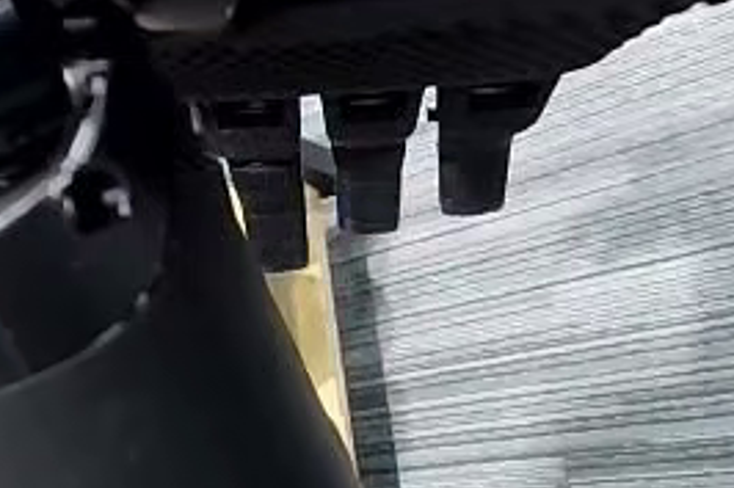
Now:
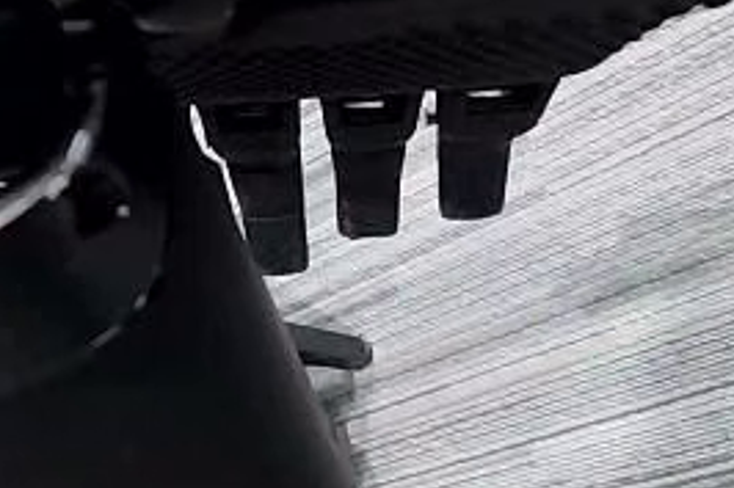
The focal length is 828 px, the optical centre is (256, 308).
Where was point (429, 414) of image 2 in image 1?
[451, 253]
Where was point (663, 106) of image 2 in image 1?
out of view
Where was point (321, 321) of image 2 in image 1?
hidden
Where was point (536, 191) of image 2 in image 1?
hidden
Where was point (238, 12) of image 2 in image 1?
on the gripper
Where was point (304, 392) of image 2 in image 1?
on the gripper
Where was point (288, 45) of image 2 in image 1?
on the gripper
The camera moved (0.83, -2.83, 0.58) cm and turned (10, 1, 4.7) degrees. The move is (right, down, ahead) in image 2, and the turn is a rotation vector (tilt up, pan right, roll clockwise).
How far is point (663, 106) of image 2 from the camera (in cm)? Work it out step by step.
In image 1: out of view, so can't triangulate
Depth by eye ≈ 63.0 cm
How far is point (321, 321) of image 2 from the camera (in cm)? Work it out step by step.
In image 1: hidden, so can't triangulate
Depth by eye ≈ 78.6 cm
